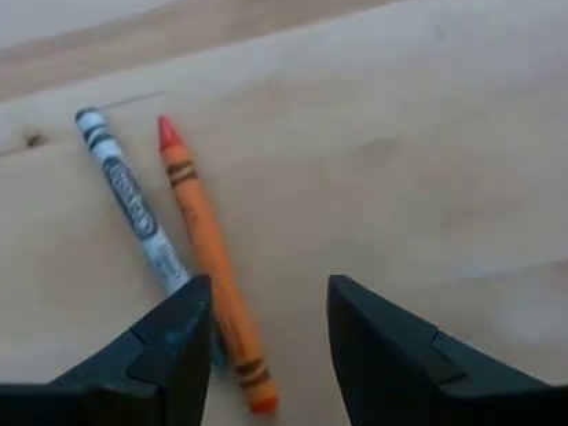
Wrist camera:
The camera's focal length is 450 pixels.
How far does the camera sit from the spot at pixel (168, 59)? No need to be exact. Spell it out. one hundred forty-two millimetres
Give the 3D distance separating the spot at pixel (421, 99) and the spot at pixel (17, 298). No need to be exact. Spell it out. one hundred thirty-seven millimetres
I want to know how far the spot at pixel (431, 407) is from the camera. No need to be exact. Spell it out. sixty-four millimetres
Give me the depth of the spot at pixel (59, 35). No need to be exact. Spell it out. one hundred forty-six millimetres
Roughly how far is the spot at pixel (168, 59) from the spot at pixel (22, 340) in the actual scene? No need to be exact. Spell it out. one hundred millimetres
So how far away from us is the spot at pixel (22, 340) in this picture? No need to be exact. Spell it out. one hundred twenty-eight millimetres
